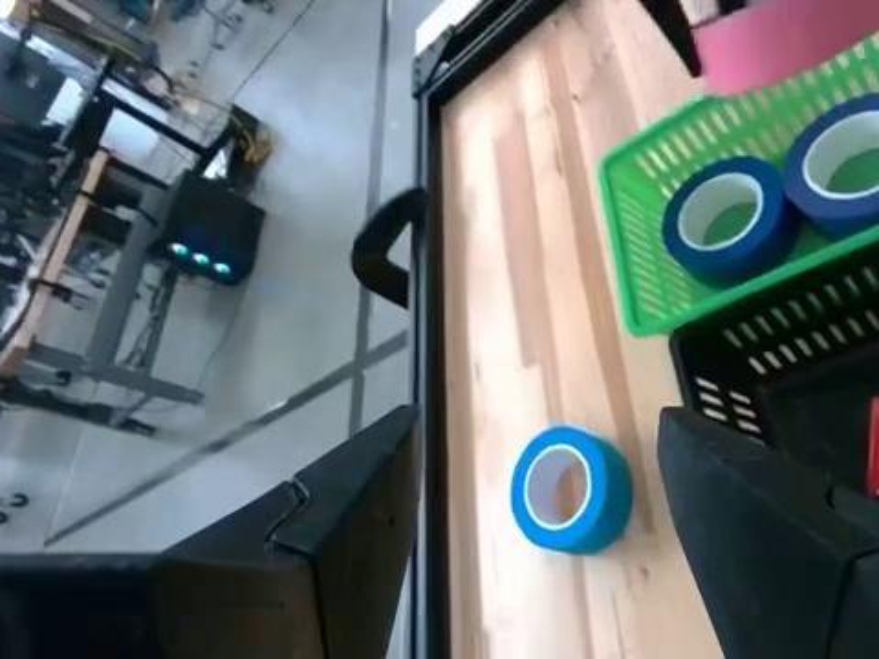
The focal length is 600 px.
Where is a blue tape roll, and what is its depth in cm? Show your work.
Position in the image: (564, 449)
Edge pixels: (513, 478), (631, 502)
Apparent span = sqrt((631 - 513)^2 + (502 - 478)^2) = 120 px
Physical span: about 6.3 cm
Distance = focal length * physical span / apparent span = 600 * 6.3 / 120 = 31.5 cm
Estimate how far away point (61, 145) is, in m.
3.190
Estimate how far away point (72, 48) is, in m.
3.377
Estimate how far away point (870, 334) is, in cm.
24.0
